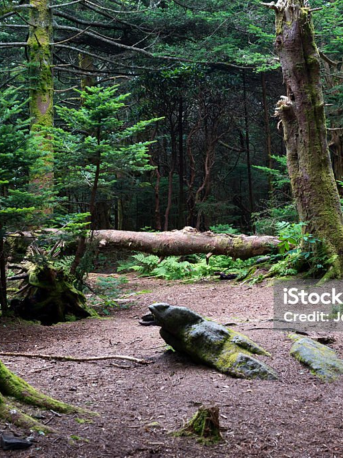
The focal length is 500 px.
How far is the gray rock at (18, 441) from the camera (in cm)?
334.0
